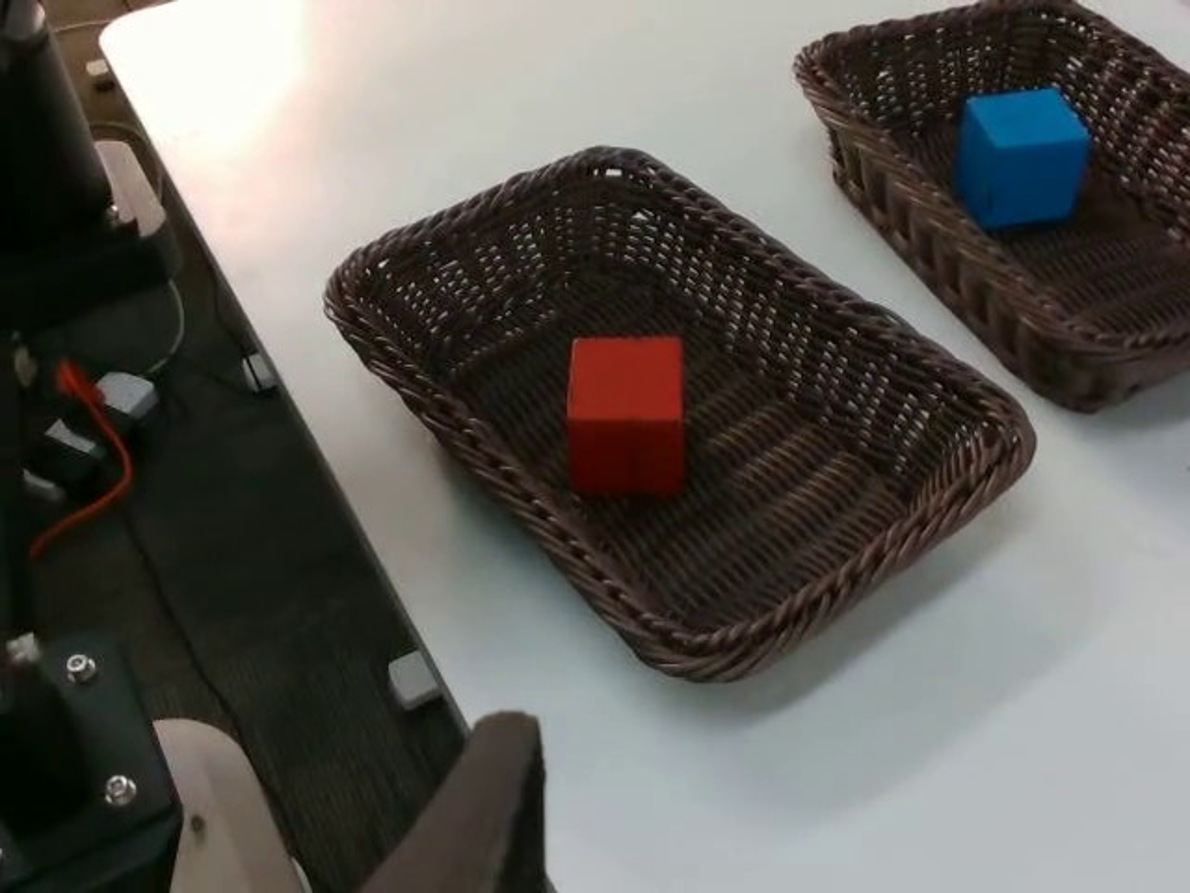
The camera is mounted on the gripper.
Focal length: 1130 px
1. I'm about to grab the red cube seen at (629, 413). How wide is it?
48 mm
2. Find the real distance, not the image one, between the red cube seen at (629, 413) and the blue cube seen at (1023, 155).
274 mm
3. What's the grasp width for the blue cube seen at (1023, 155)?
70 mm
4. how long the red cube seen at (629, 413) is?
69 mm
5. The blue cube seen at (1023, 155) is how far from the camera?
584 mm
